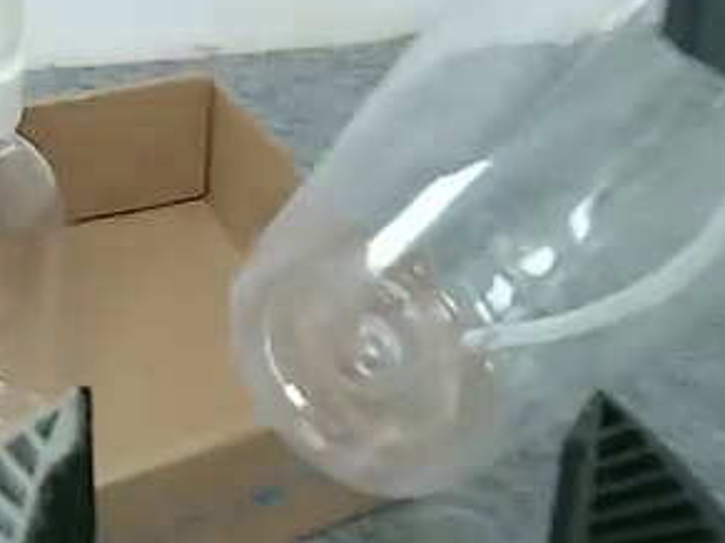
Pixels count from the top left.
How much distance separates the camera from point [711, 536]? Around 10.1 cm.
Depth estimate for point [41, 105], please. Roughly 35.4 cm.
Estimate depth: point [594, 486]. About 11.0 cm from the camera.
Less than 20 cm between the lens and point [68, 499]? yep
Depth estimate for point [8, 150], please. Maybe 25.4 cm.
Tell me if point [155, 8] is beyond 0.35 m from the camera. yep
